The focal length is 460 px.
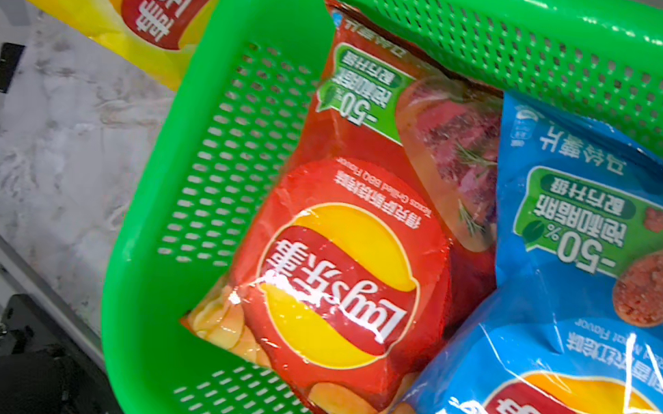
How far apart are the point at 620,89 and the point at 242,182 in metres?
0.22

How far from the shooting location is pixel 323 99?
251mm

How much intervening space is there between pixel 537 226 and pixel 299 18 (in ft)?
0.60

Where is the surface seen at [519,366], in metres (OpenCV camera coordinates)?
(0.075, 0.060, 0.172)

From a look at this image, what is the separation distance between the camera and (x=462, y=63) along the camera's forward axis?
25.7cm

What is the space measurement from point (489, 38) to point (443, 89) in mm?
32

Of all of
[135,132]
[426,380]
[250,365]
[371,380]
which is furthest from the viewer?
[135,132]

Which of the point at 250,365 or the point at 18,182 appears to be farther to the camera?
the point at 18,182

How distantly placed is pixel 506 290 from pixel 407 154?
7.8cm

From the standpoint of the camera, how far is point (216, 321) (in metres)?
0.27

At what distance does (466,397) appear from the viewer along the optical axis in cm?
18.3

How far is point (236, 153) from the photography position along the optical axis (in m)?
0.30

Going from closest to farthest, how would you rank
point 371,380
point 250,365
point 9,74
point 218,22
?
point 371,380 → point 218,22 → point 250,365 → point 9,74

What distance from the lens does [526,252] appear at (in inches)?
6.87

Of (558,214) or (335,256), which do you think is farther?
(335,256)

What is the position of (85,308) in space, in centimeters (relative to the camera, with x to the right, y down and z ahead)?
(-20.9, 8.5, 47.5)

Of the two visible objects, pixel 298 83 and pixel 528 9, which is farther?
pixel 298 83

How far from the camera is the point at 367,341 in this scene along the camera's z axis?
0.23 metres

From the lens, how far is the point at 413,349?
0.22 meters

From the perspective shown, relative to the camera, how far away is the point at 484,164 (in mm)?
214

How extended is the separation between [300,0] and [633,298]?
0.739ft

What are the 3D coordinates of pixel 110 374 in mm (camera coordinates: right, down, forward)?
(-115, 85, 286)

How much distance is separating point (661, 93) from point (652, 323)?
0.09 m
